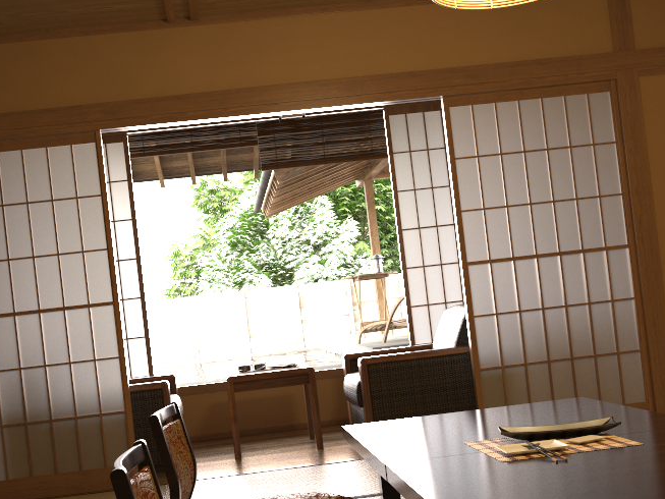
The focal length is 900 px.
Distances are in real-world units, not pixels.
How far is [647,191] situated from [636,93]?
1.83 feet

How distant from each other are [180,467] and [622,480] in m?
1.65

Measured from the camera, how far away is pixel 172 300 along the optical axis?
41.0ft

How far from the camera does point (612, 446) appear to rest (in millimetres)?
2515

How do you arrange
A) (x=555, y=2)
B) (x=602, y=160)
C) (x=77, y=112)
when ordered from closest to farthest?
(x=77, y=112)
(x=555, y=2)
(x=602, y=160)

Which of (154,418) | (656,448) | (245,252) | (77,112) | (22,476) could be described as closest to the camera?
(656,448)

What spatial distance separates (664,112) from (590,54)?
54 centimetres

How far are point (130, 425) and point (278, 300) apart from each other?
26.0ft

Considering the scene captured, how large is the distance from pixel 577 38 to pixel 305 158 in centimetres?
226

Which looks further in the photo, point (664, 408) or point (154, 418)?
point (664, 408)

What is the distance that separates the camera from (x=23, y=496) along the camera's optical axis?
4.67 meters

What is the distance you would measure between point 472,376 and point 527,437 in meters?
2.63

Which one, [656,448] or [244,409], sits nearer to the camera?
[656,448]

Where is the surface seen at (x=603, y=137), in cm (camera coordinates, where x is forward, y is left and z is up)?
(894, -260, 106)

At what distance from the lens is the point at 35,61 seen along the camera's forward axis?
4.86 m

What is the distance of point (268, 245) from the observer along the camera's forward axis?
58.8ft

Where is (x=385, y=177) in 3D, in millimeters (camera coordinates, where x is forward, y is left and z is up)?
(11439, -656, 891)

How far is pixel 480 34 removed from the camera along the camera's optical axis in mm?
5161

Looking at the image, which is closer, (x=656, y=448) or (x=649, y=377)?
(x=656, y=448)

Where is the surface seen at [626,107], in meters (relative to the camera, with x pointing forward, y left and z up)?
(5.21, -1.64, 0.79)

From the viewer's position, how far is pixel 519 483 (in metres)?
2.16

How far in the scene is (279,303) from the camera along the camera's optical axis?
12.7 m

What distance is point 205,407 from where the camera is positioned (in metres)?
6.45
